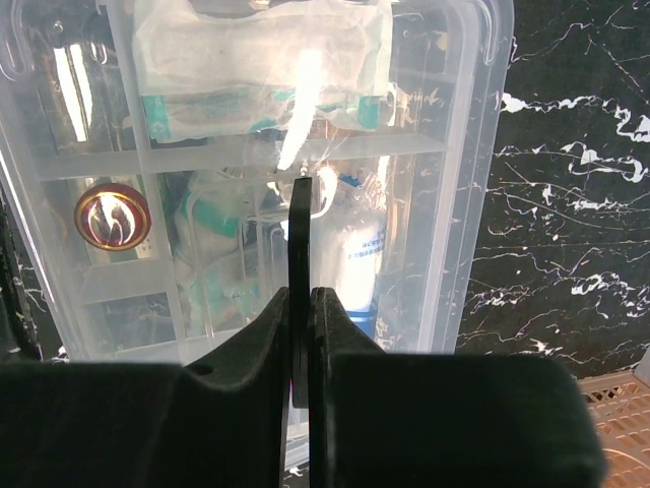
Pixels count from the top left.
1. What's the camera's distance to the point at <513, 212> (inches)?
About 14.2 inches.
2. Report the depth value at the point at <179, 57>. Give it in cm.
About 12.6 centimeters.
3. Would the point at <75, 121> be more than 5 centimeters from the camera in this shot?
Yes.
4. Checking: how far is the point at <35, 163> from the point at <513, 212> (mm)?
About 353 millimeters.
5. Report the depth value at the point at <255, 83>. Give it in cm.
About 13.7 centimeters.
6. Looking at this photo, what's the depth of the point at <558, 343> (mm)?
About 475 millimeters.
